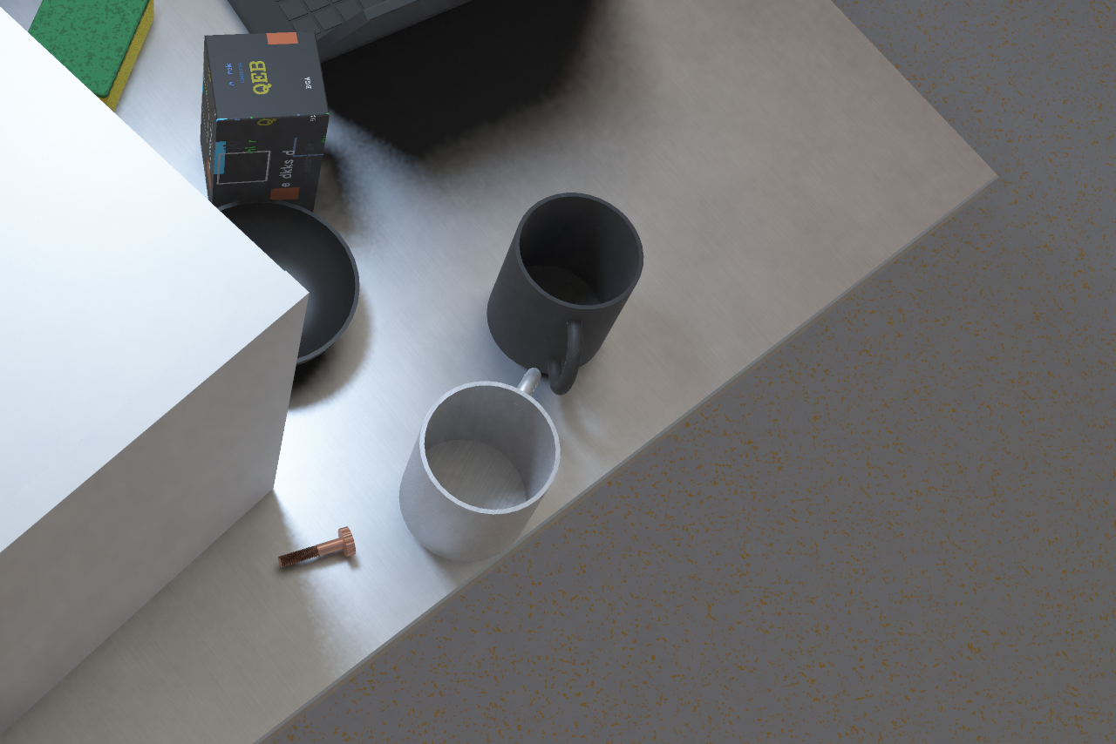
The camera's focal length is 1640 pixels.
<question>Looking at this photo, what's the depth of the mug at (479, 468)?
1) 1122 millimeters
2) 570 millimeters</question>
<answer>1</answer>
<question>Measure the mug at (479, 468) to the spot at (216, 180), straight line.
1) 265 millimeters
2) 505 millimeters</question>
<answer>1</answer>
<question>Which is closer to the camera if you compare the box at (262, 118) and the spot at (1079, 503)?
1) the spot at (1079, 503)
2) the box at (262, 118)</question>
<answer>2</answer>
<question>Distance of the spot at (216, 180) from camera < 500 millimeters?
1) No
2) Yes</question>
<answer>1</answer>
